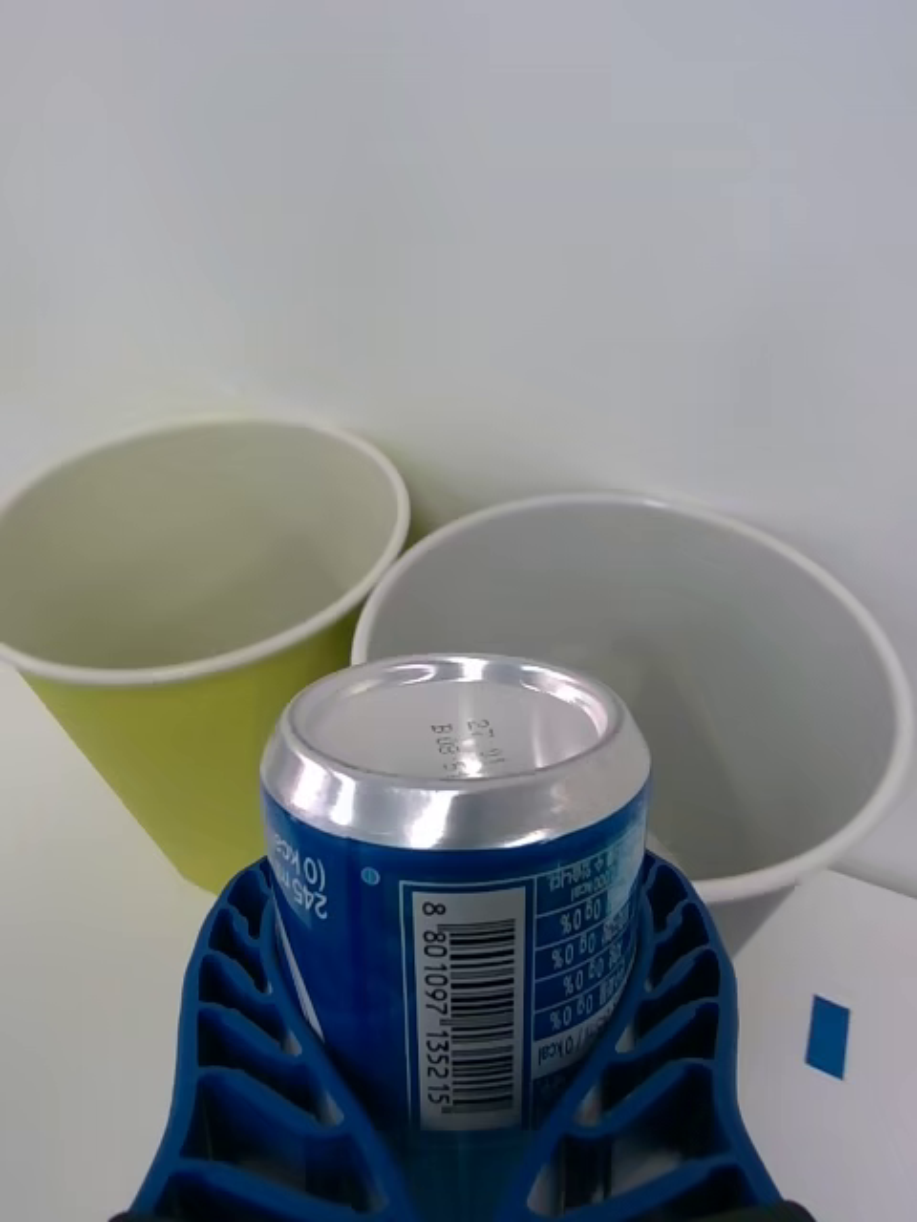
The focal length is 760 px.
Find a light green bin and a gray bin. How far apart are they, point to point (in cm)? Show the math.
Light green bin: at (191, 611), depth ≈ 44.5 cm
Gray bin: at (639, 688), depth ≈ 40.5 cm
Difference in the image plane ≈ 25.8 cm
Depth difference = 44.5 - 40.5 = 4.0 cm
Total distance = √(difference in the image plane² + depth difference²) = √(25.8² + 4.0²) = 26.1 cm
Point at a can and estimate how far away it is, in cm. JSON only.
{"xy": [461, 860], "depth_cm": 8.3}
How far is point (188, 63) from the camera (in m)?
0.319
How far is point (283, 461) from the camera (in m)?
0.417
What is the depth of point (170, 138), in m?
0.344
